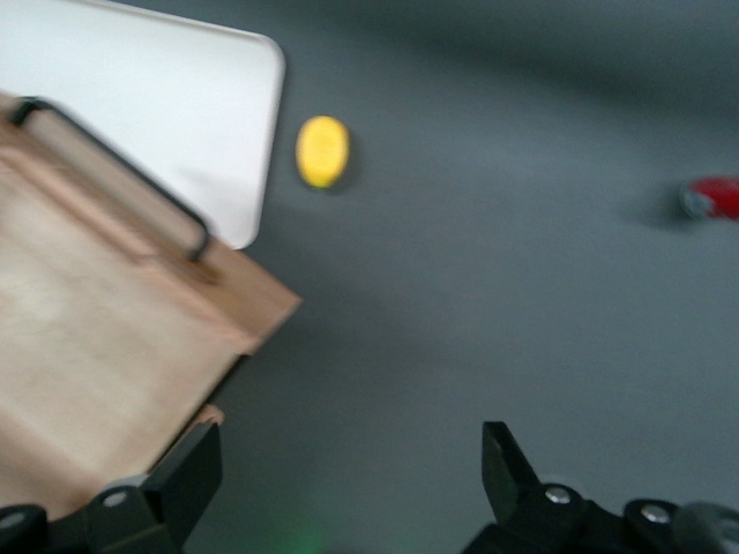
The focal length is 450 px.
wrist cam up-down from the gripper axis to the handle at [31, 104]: up 16cm
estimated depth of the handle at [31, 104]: 32cm
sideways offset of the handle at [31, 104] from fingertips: left 24cm
